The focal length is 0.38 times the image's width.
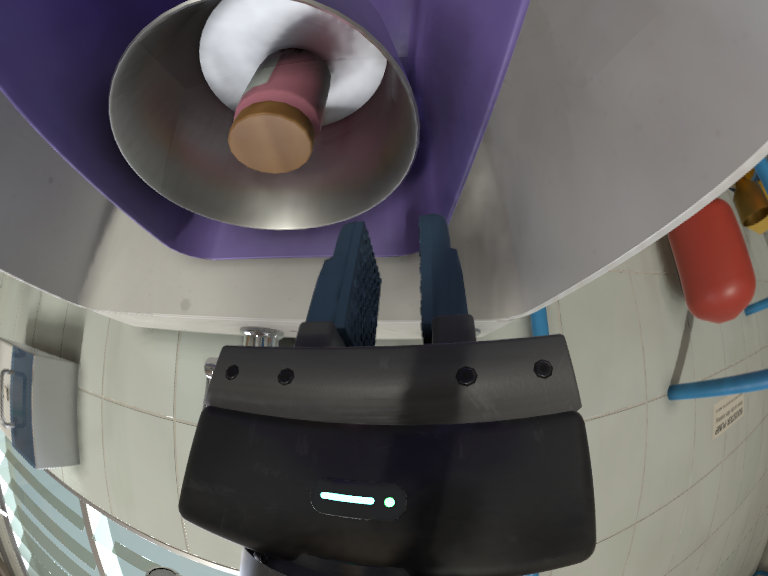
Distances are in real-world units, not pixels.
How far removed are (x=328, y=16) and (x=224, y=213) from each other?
19.6 centimetres

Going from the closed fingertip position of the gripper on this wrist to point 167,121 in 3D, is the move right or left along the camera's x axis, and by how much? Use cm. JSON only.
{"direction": "left", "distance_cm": 18.6}

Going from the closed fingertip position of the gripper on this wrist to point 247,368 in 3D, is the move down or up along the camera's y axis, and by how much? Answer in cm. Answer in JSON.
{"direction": "down", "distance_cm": 3.8}

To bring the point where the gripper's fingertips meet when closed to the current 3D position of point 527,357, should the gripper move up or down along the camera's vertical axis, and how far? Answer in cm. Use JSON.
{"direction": "down", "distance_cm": 3.2}

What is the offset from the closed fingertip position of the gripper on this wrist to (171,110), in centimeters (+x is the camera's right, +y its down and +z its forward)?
(-18.4, -13.2, 3.9)

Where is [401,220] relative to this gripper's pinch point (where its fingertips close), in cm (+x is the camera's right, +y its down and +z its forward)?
(1.1, -4.9, 15.0)

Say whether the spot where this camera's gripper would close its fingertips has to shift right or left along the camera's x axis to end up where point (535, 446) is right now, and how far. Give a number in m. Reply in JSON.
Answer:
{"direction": "right", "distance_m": 0.023}

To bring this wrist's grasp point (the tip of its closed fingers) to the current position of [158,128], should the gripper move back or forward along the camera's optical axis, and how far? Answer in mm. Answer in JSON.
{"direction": "forward", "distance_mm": 32}

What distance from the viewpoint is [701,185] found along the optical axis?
0.06 meters

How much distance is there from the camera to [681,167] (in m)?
0.07

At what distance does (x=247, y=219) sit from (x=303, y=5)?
0.647 ft

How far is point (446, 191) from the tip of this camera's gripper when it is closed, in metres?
0.10

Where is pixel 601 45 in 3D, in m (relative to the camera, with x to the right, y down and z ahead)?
(0.125, -0.139, 0.093)

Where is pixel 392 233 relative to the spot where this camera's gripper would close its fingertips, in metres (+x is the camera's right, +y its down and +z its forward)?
(0.002, -0.036, 0.149)

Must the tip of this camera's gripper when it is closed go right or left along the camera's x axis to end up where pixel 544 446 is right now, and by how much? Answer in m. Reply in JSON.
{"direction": "right", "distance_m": 0.025}

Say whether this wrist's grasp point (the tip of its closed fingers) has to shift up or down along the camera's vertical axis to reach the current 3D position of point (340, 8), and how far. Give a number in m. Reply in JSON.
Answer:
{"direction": "up", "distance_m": 0.104}

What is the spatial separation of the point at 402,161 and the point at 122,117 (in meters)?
0.20

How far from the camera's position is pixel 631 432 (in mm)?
337

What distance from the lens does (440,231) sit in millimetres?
104

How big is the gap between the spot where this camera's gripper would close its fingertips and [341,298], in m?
0.05
